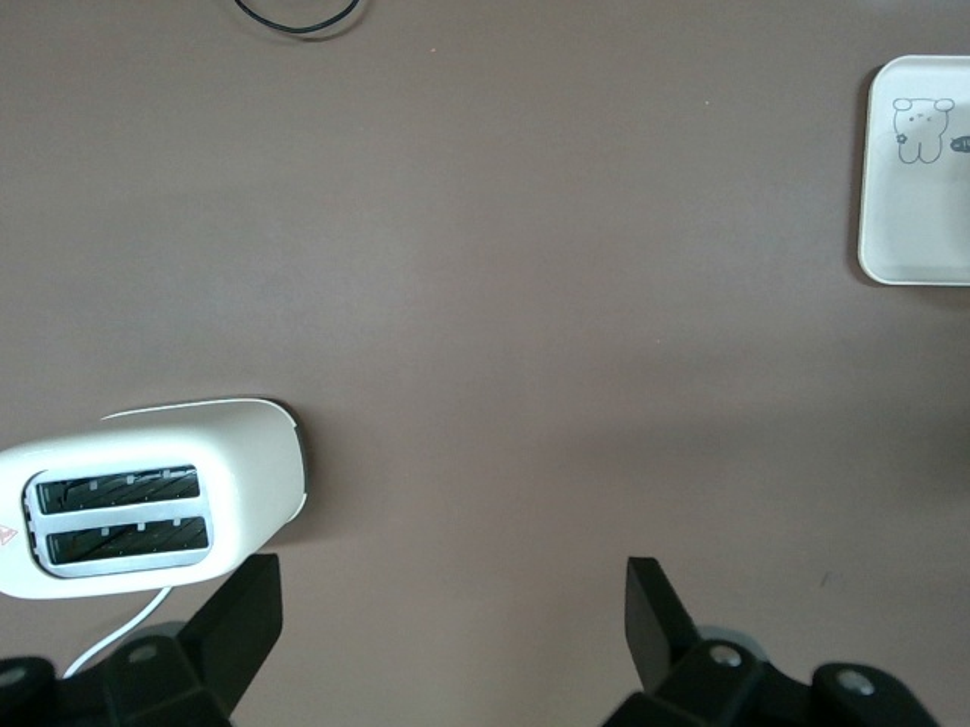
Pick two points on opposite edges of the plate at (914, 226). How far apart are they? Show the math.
Actual span ≈ 22.4 cm
Edges: (914, 56), (914, 283)
Span in the image = 283 - 56 = 227 px
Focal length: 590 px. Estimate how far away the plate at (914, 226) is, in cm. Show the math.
Distance from the camera = focal length * actual span / span in the image = 590 * 22.4 / 227 = 58.2 cm
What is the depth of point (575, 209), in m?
0.592
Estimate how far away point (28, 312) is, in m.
0.599
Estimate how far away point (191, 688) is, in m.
0.098
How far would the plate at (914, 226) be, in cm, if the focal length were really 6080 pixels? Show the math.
Distance from the camera = focal length * actual span / span in the image = 6080 * 22.4 / 227 = 600.0 cm
